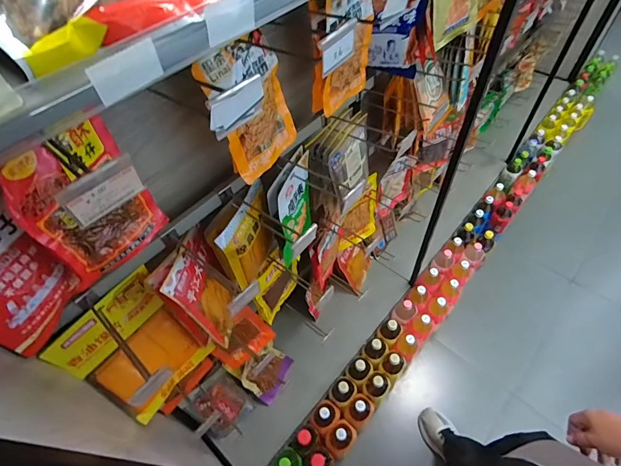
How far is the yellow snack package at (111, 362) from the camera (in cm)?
70.0
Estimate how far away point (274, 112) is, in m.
0.593
